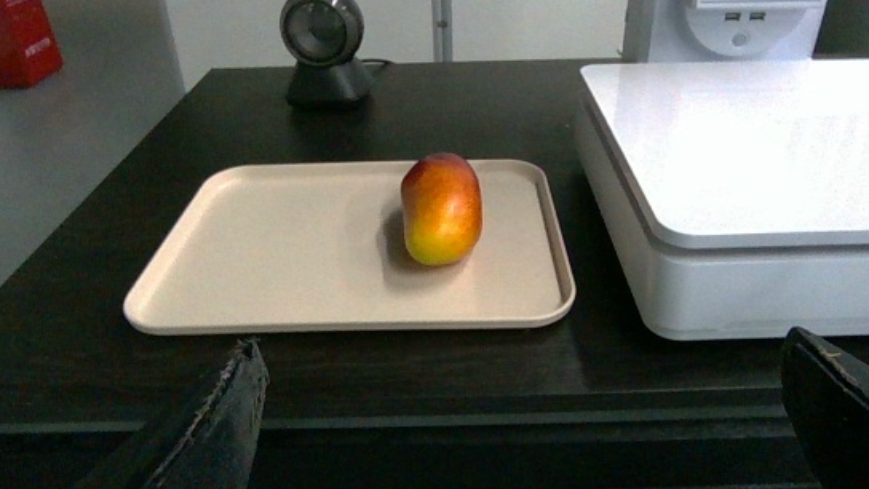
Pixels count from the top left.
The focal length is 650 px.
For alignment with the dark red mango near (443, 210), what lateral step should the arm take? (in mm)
left 22 mm

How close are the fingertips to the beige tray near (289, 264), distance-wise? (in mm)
about 404 mm

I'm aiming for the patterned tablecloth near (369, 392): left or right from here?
no patterned tablecloth in this image

